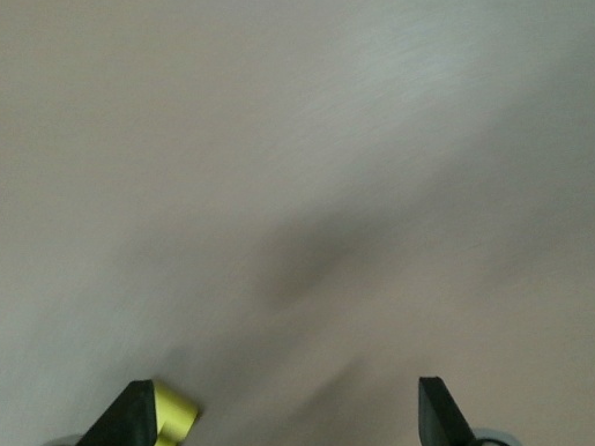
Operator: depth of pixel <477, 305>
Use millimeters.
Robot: 216 millimeters, roughly.
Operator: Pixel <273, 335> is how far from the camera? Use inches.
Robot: About 8.7 inches.
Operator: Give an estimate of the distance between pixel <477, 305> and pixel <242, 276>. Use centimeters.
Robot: About 11.6 centimeters apart.
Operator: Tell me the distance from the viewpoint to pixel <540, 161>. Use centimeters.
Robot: It's 20.9 centimeters away.
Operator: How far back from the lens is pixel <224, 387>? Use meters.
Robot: The depth is 0.223 meters.
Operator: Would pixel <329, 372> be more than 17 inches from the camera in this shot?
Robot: no
